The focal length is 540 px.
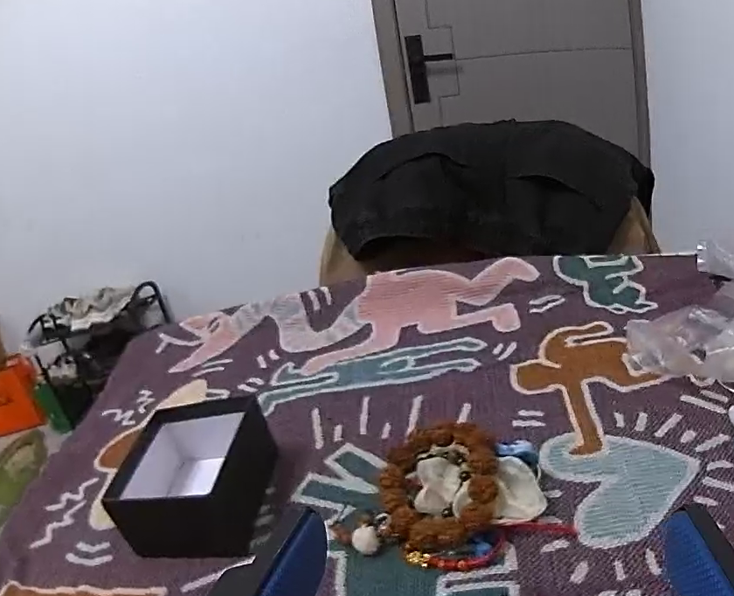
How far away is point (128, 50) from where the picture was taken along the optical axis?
5.602 ft

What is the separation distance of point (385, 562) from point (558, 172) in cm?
61.6

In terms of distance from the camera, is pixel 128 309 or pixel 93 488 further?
pixel 128 309

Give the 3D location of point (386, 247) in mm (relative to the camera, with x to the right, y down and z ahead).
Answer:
(28, -75, 809)

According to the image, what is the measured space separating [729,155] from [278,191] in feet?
4.72

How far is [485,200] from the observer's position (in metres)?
0.80

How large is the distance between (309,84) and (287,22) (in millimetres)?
239

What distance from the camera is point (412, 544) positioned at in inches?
11.94

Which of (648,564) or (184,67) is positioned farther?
(184,67)

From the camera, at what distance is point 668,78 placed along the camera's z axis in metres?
1.39

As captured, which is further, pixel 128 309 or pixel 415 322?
pixel 128 309

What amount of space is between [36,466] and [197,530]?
7.031ft

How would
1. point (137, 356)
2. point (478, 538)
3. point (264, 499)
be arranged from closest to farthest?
point (478, 538)
point (264, 499)
point (137, 356)

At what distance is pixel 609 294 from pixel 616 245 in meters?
0.20

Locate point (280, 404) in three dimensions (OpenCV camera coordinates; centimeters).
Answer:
(-8.5, 9.9, 51.1)

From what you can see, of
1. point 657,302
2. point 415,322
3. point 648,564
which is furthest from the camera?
point 415,322

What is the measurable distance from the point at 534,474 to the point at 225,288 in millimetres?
1863

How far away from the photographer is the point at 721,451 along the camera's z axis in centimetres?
30.5

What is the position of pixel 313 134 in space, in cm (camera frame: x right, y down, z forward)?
(-20.1, -56.0, 179.3)

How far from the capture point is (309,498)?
379mm

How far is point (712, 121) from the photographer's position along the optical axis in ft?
3.87

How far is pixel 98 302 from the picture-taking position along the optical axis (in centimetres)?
190.3

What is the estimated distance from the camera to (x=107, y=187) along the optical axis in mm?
1914
